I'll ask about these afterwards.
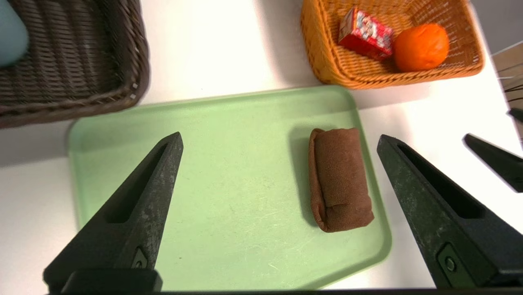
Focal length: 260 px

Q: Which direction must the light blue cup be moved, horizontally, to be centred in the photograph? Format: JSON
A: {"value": "right"}
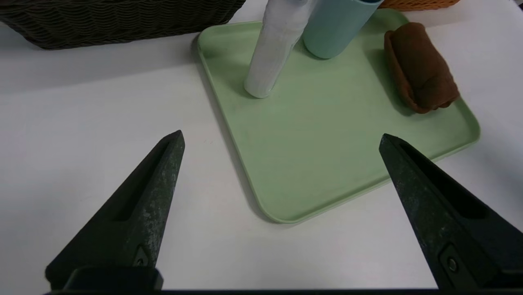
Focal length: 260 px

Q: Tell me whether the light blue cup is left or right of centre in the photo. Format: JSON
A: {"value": "right"}
